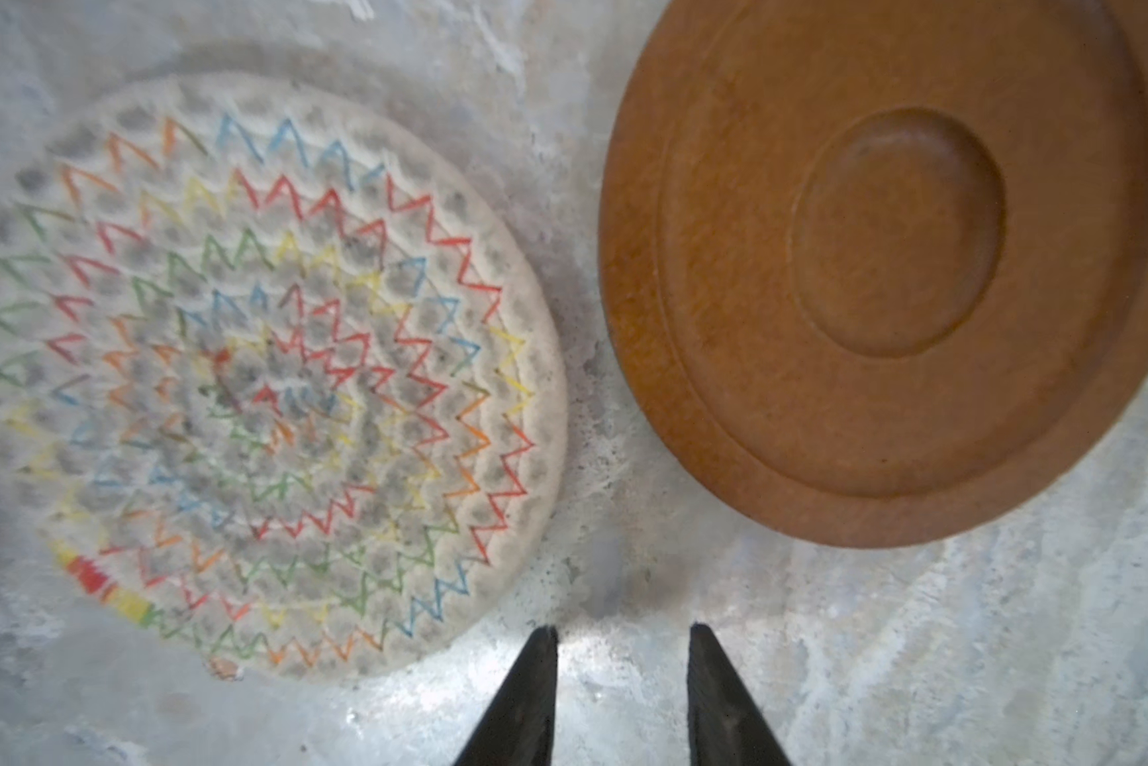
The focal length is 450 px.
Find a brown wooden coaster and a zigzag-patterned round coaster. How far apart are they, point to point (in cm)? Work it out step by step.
Brown wooden coaster: pixel (907, 173), depth ≈ 8.5 cm
Zigzag-patterned round coaster: pixel (285, 375), depth ≈ 8.2 cm
Offset in the image plane ≈ 12.2 cm
Depth offset = 8.5 - 8.2 = 0.3 cm
Straight-line distance = sqrt(offset in the image plane^2 + depth offset^2) = sqrt(12.2^2 + 0.3^2) = 12.2 cm
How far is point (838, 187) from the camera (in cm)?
8.5
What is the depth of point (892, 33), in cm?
8.0
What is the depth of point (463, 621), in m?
0.09
